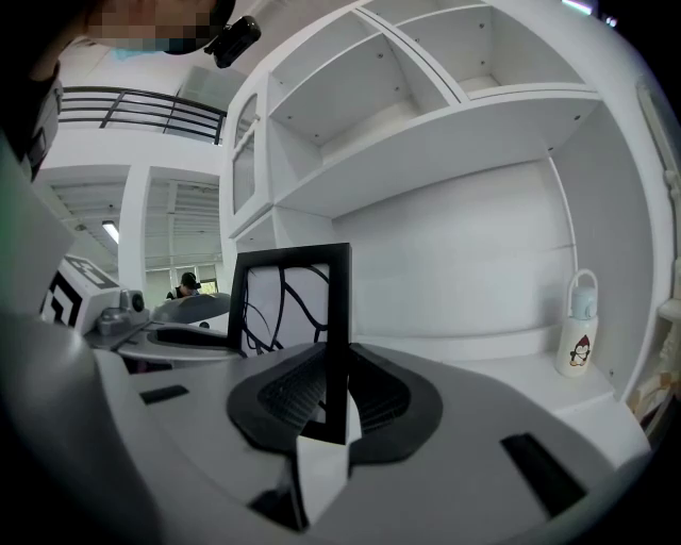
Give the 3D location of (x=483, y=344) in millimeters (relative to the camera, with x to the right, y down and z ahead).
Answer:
(374, 198, 314)

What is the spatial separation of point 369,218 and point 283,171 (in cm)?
29.1

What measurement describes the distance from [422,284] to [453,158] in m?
0.325

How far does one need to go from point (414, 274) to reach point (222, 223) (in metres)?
1.683

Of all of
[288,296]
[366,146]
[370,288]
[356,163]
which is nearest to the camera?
[288,296]

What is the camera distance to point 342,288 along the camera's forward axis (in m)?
0.121

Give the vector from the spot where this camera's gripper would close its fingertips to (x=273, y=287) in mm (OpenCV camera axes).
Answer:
(-50, -36, 26)

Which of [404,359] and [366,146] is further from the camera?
[366,146]

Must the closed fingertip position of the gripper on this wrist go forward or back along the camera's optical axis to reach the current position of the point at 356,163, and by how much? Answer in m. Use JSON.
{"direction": "forward", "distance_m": 0.146}

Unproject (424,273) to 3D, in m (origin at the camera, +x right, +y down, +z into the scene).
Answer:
(0.236, 0.012, 0.424)

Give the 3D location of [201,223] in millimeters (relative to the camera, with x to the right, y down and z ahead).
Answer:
(-2972, -979, 2743)

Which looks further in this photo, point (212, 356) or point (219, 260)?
point (219, 260)

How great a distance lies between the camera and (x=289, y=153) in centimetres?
41.5

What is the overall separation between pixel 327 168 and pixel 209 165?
2.041 meters

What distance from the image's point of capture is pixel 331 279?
4.87 inches

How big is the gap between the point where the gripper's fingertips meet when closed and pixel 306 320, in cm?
2.7

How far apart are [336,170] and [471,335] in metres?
0.527

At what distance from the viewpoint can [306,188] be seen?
31.3 centimetres

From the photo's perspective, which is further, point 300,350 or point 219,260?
point 219,260

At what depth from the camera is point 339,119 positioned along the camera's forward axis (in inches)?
16.82

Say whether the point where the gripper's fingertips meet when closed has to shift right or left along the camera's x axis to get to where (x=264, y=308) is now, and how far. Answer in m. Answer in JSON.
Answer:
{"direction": "left", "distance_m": 0.059}

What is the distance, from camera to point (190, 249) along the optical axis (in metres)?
3.831

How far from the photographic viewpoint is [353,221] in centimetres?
53.0

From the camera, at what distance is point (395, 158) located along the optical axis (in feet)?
0.813

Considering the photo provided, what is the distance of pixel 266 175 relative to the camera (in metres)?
0.344

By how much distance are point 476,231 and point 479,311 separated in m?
0.211

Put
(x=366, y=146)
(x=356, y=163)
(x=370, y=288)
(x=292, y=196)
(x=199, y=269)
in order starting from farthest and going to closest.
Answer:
(x=199, y=269)
(x=370, y=288)
(x=292, y=196)
(x=356, y=163)
(x=366, y=146)
